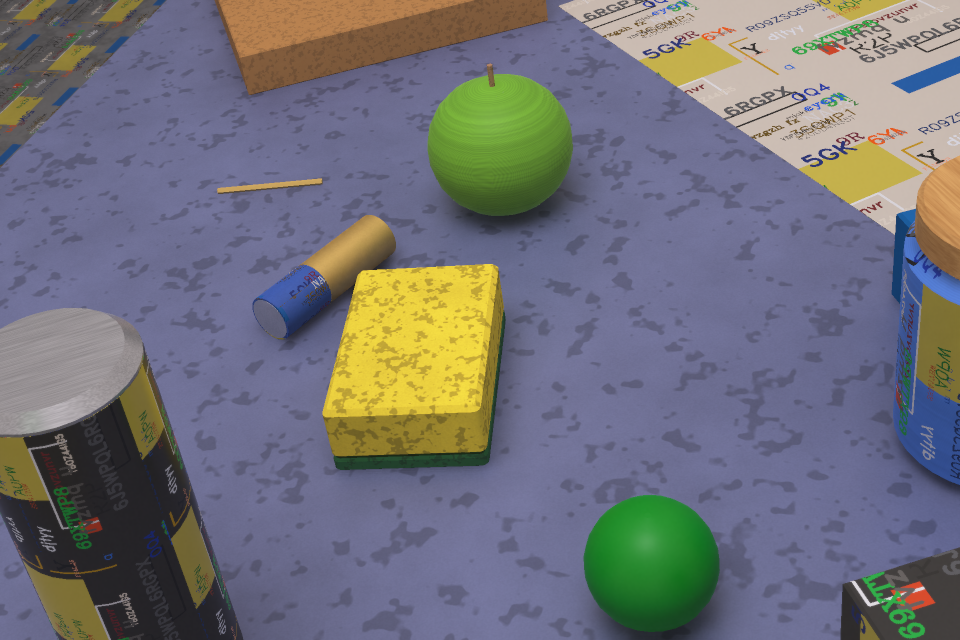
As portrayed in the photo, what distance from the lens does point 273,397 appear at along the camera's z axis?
1.909ft

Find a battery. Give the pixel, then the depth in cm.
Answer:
(323, 277), 61.4 cm

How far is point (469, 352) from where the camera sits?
0.542 m

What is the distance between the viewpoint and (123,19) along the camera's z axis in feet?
9.245

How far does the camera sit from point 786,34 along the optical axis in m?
0.770

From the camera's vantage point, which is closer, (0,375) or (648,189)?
(0,375)

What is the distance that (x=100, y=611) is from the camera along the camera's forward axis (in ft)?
1.370

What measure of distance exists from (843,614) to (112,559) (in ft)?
0.654

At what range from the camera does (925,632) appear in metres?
0.339

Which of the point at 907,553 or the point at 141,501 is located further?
the point at 907,553

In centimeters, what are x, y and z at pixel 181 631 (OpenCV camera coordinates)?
(-9.0, 9.3, 43.4)

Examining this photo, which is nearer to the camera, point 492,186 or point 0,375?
point 0,375

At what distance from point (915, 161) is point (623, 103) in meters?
0.151

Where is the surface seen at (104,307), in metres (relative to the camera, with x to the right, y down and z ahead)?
(-0.168, -0.006, 0.647)

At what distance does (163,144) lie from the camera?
75.9 centimetres

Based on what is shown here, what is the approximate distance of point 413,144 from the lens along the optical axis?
0.727m

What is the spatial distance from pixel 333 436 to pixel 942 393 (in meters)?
0.214

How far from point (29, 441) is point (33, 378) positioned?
0.75 inches
